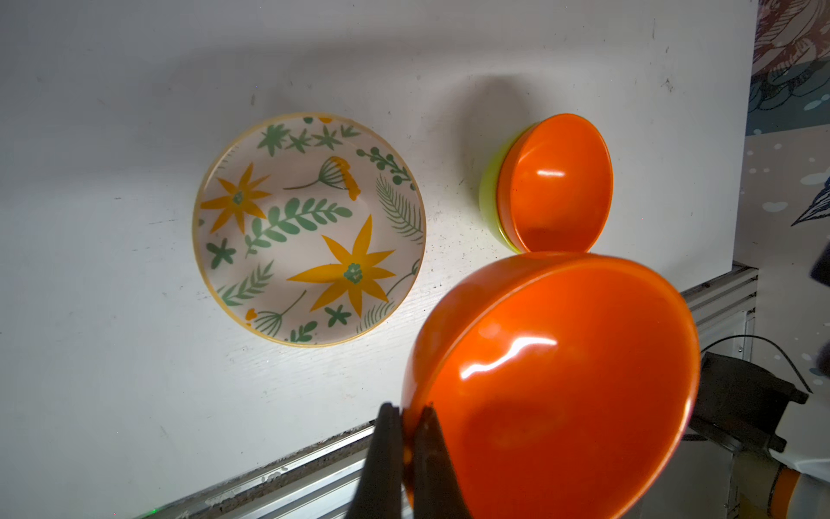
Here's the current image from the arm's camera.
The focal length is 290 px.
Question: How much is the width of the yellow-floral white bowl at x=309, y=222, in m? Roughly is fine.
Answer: 0.12 metres

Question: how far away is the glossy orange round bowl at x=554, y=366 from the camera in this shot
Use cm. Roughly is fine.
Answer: 14 centimetres

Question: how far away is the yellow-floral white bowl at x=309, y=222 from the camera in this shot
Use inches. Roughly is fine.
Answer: 8 inches

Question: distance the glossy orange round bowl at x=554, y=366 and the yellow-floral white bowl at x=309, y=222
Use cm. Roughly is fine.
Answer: 17 centimetres

